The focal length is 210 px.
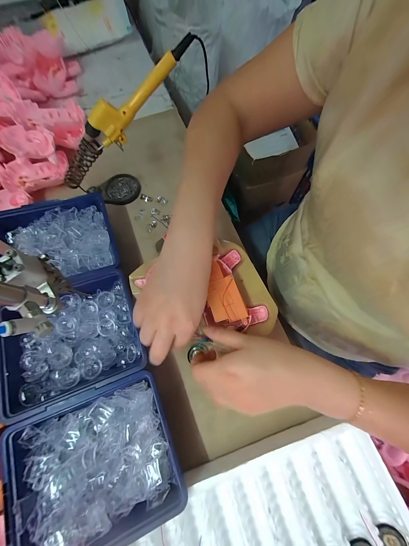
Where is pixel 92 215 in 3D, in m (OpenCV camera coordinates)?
(-0.184, -0.095, 0.337)

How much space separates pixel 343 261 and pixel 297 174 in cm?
68.9

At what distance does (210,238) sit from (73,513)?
1.032 ft

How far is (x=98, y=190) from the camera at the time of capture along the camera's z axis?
389 millimetres

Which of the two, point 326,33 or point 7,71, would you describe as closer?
point 326,33

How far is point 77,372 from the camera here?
0.884 ft

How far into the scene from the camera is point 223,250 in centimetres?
31.7

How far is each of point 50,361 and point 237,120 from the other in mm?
395

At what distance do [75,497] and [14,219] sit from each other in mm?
364

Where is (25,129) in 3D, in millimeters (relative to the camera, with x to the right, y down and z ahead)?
(-316, -252, 362)

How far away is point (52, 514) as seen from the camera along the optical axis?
0.204 m

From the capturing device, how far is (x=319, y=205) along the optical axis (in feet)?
0.809

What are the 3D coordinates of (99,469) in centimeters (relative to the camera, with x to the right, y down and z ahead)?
(-11.8, 22.1, 23.1)

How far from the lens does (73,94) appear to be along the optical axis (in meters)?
0.479

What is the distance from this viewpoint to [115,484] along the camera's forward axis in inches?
8.84

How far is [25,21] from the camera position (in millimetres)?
461

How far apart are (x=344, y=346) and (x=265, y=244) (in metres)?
0.233

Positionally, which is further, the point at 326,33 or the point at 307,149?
the point at 307,149

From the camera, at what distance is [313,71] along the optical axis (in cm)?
20.5

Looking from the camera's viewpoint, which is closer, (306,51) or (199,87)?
(306,51)

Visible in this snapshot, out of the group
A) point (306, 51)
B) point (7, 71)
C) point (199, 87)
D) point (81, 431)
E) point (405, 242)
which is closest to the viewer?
point (405, 242)

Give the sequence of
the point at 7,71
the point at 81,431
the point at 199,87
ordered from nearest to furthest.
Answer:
the point at 81,431 < the point at 7,71 < the point at 199,87

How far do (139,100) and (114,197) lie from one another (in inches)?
6.65
